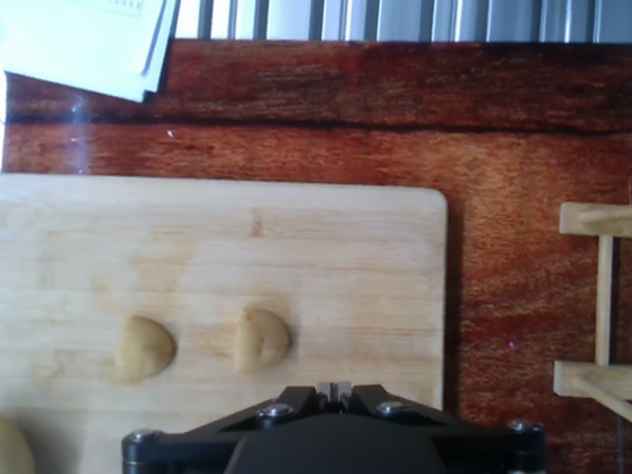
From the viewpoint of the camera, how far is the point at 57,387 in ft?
1.36

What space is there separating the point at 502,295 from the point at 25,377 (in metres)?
0.33

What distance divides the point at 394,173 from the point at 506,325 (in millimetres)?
135

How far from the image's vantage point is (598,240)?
417 mm

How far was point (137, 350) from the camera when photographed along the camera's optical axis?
0.40 m

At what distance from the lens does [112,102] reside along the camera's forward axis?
435 mm

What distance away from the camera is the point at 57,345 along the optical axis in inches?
16.36

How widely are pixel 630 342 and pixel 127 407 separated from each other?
35.3cm

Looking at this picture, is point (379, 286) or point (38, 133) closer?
point (379, 286)

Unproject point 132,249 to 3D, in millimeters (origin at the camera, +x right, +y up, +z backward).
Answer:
(-125, -8, -415)

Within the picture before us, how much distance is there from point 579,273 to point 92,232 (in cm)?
34.2

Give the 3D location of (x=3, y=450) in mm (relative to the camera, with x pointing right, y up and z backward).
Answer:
(-191, -131, -377)

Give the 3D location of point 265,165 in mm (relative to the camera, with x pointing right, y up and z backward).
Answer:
(-36, 52, -430)

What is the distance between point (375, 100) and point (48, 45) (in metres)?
0.24

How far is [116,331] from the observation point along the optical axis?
413mm

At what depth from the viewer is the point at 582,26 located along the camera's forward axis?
0.42m

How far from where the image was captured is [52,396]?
1.361 ft

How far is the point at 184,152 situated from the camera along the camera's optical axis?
0.43 m

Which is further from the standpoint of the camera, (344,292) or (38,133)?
(38,133)

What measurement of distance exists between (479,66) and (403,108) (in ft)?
0.21
